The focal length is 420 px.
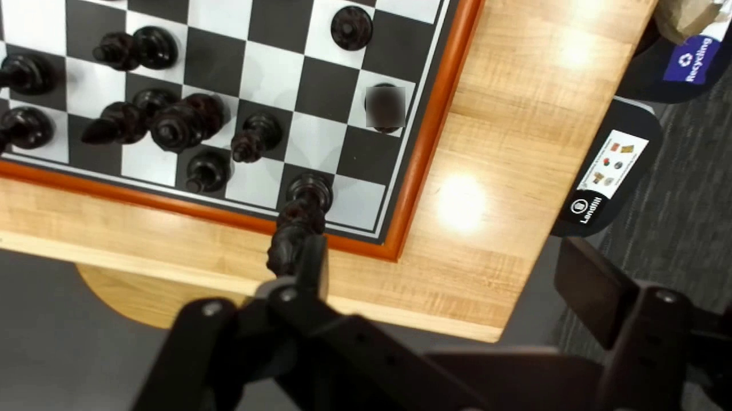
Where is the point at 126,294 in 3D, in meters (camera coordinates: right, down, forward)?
(-0.409, 0.151, 0.715)

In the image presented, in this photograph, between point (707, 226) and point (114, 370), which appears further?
point (114, 370)

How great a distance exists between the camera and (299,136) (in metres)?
0.307

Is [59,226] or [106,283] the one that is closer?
[59,226]

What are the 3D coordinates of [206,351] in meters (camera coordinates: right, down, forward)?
(-0.035, 0.032, 0.091)

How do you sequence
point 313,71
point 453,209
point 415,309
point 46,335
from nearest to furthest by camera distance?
1. point 313,71
2. point 453,209
3. point 415,309
4. point 46,335

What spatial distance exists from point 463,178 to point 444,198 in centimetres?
2.3

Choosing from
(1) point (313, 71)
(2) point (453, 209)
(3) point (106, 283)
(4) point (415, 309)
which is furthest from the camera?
(3) point (106, 283)

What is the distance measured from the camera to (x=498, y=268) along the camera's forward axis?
0.372 m

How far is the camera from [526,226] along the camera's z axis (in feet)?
1.164

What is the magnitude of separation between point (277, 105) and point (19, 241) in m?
0.264

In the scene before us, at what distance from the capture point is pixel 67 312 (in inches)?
60.83

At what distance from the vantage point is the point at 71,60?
0.940ft

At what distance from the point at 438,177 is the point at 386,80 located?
0.296 ft

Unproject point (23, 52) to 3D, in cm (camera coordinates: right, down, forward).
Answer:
(-23.2, -10.4, 28.4)

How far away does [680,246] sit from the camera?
155.9cm

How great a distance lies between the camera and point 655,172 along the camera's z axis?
4.720ft

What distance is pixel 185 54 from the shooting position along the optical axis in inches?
11.26

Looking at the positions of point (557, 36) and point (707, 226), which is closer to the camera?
point (557, 36)

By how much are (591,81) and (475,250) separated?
6.24 inches

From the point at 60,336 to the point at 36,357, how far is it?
0.158 meters

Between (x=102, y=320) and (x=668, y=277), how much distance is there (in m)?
2.147

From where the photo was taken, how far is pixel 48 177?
0.325 metres
